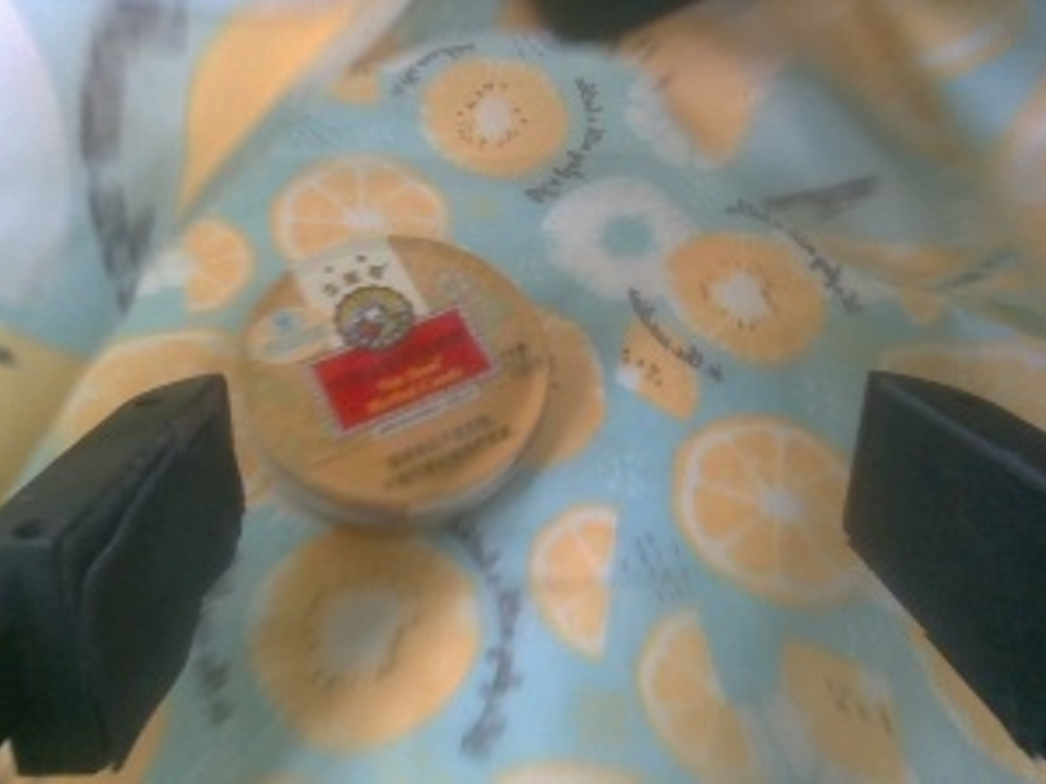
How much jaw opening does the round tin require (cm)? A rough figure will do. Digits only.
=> 7
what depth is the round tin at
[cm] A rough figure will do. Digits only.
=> 17
